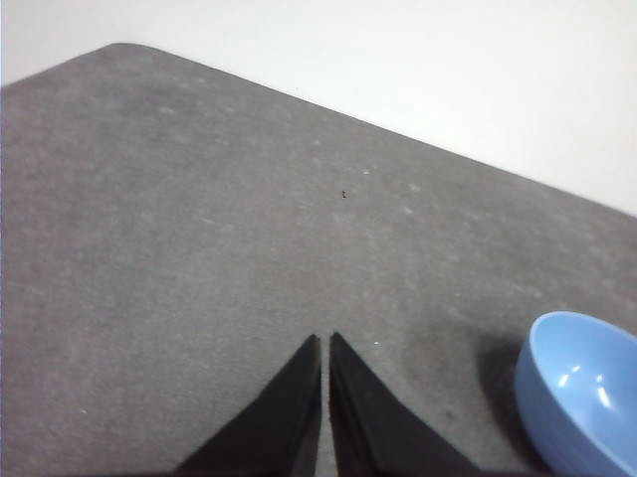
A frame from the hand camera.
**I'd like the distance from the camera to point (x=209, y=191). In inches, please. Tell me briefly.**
15.5 inches or so.

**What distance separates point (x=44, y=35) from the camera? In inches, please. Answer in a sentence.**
The depth is 25.3 inches.

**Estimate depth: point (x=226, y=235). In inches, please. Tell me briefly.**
Estimated at 13.8 inches.

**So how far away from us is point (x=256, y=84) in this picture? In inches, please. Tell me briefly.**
27.0 inches from the camera.

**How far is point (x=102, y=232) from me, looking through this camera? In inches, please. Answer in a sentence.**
The depth is 12.1 inches.

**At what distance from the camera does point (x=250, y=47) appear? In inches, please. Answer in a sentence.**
Its depth is about 25.7 inches.

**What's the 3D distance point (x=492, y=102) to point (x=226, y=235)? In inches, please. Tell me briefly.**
roughly 20.4 inches

